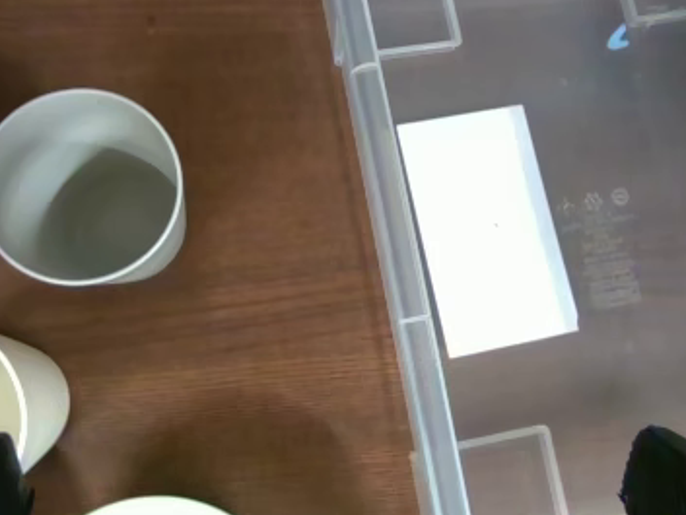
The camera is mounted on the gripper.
**For someone being photographed and looking back at this camera, is the white cup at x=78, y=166 on their right or left?**
Right.

**To move the white cup farther from the frame's centre, would a right or left pan of the camera help?**
Right.

